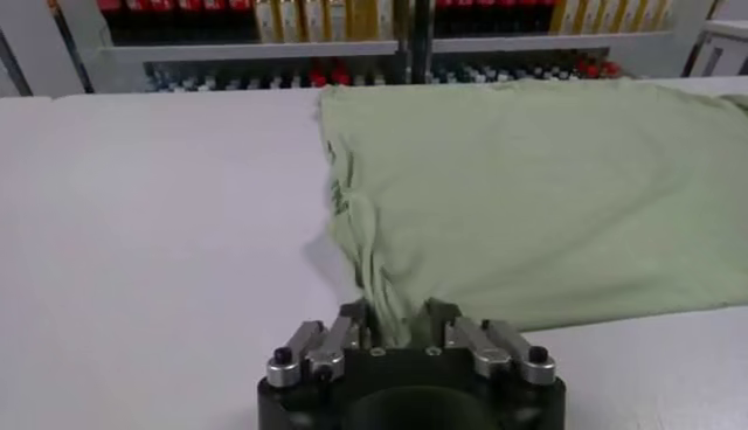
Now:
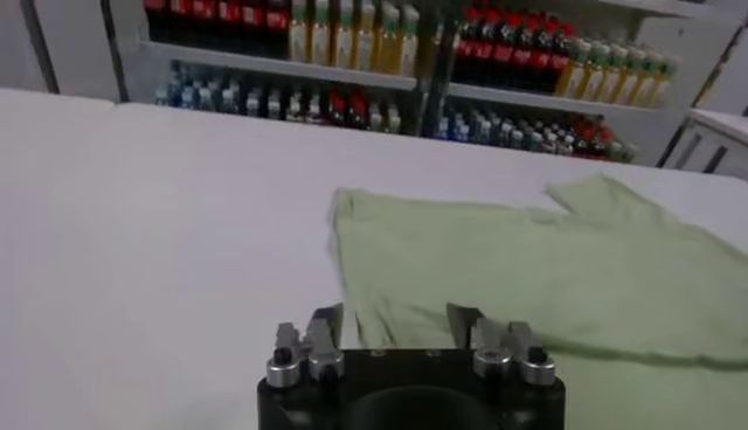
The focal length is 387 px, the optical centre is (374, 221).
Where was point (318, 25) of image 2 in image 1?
[284, 0]
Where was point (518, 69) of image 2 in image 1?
[506, 11]
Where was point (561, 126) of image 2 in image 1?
[562, 68]
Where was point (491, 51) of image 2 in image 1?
out of view
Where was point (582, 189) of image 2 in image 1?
[592, 113]
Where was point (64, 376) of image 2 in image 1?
out of view
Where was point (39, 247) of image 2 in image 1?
out of view
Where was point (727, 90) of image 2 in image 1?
[744, 0]
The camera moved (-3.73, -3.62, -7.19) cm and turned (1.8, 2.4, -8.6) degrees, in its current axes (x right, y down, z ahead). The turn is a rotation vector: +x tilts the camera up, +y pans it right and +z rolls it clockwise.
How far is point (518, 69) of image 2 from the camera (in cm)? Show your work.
Match in image 1: (506, 11)
Lens distortion: small
With the camera's turn undone = (506, 11) rotated by (-1.8, -2.4, 8.6) degrees = (514, 49)
Shift in y = 49 - 69 = -20 px
Pixels from centre = 49 - 221 = -172 px
Depth = (focal length * move down - pixels from centre * move ahead) / shift = (387 * (-3.62) - (-172) * (-7.19)) / (-20) = (-1400.94 - 1236.68) / (-20) = -2637.62 / (-20) = 131.9 cm
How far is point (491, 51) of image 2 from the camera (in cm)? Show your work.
Match in image 1: out of view, so can't triangulate
Estimated depth ~ 130.6 cm
